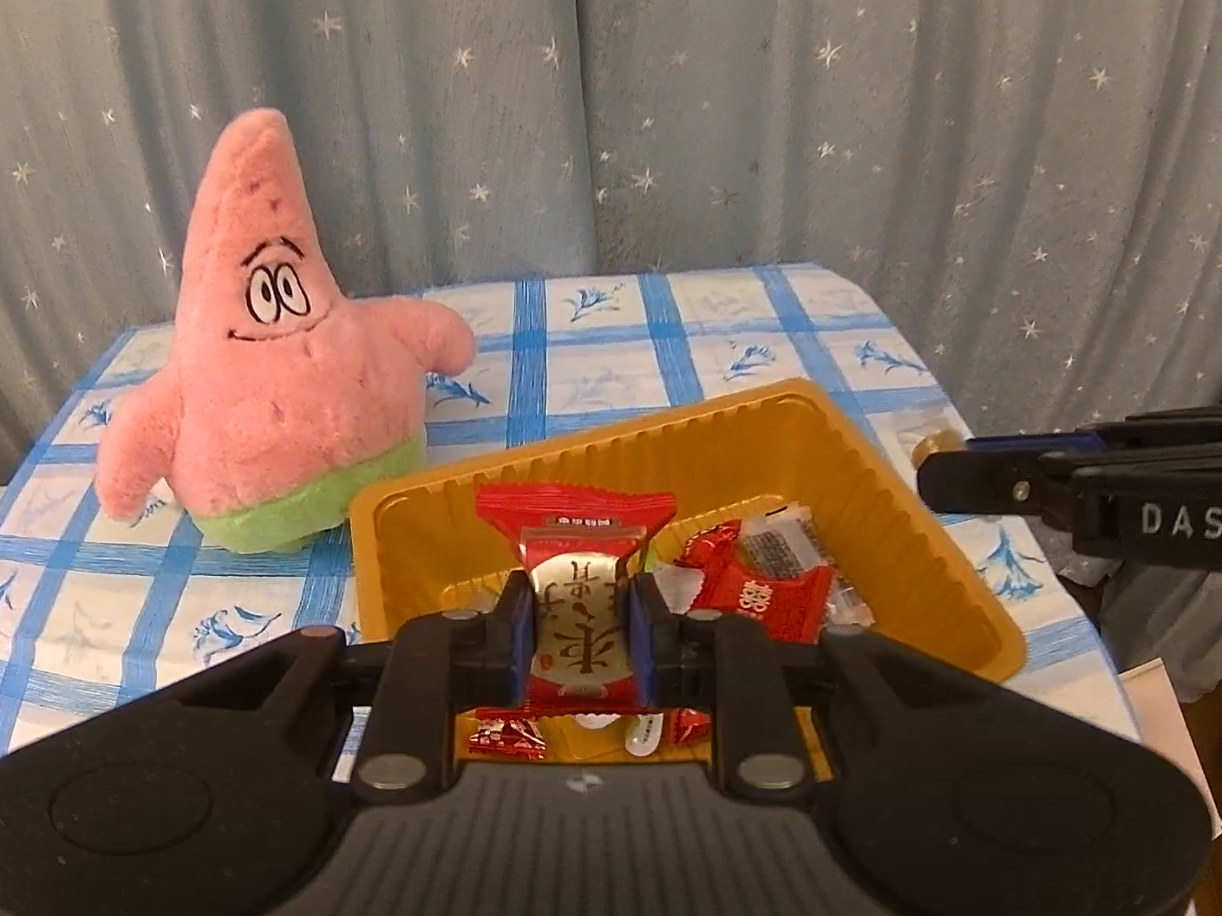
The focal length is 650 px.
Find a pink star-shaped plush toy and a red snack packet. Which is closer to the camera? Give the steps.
Pink star-shaped plush toy: at (289, 394), depth ~ 30.1 cm
Red snack packet: at (573, 539), depth ~ 14.6 cm
Depths: 14.6 < 30.1
Closer to the camera: red snack packet
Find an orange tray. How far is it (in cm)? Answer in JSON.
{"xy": [747, 453], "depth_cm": 37.5}
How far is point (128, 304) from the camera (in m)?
0.62
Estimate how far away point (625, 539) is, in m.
0.15
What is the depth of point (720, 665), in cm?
8.5
